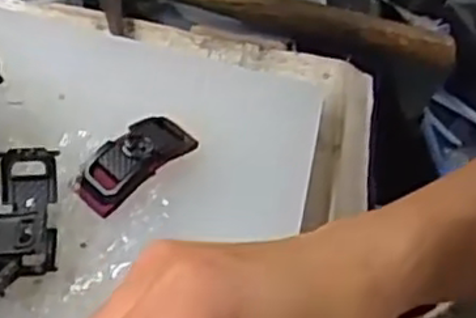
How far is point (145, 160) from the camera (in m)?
0.389
